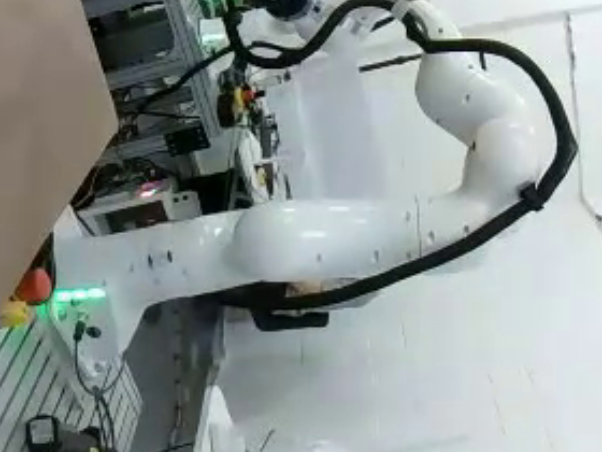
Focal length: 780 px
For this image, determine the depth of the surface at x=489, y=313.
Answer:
3.48 metres
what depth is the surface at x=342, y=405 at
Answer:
3.15 metres
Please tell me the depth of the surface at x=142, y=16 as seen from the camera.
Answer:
3.07 metres
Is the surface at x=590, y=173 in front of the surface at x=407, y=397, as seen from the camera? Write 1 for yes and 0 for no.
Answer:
0
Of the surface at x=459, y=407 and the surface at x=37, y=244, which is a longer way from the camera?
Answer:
the surface at x=459, y=407
